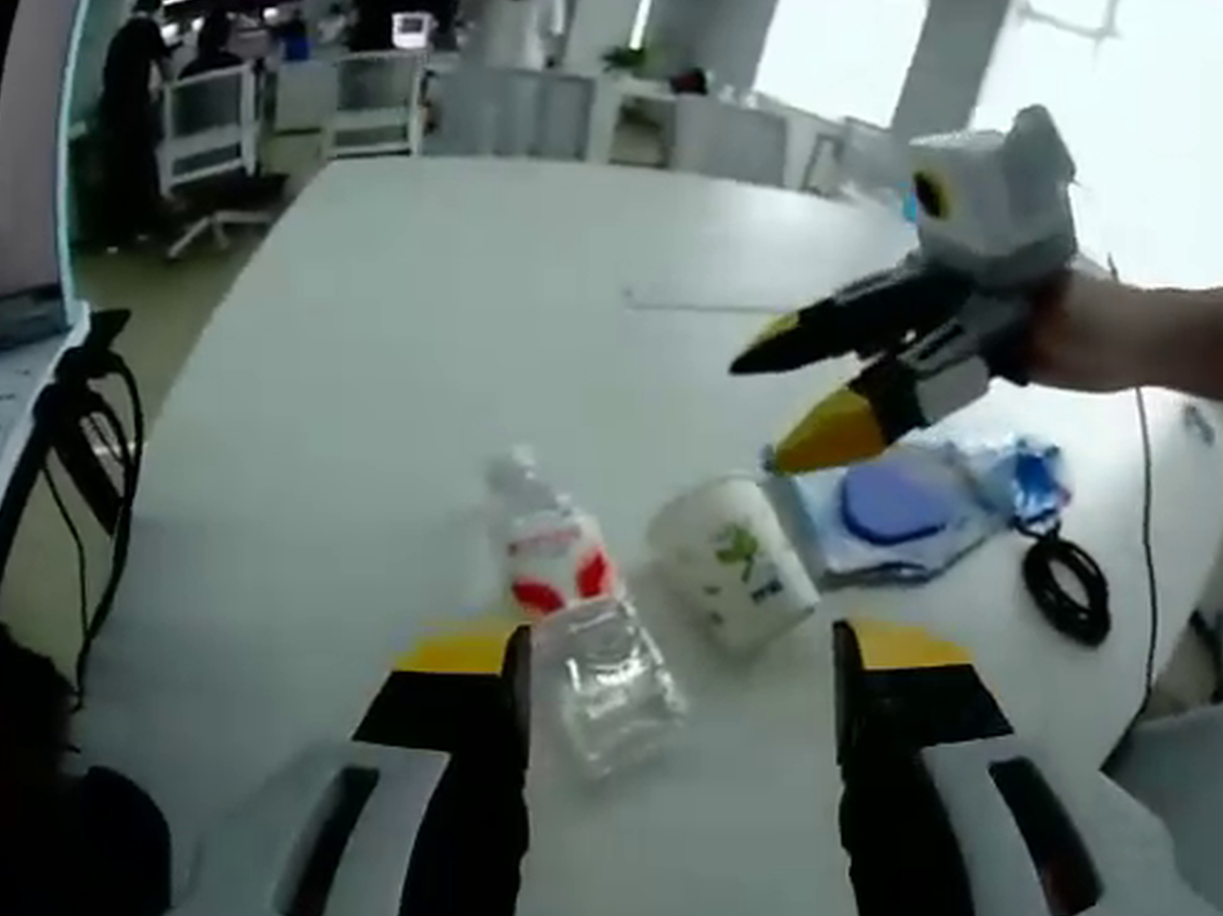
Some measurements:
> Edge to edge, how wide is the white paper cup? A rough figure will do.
6 cm
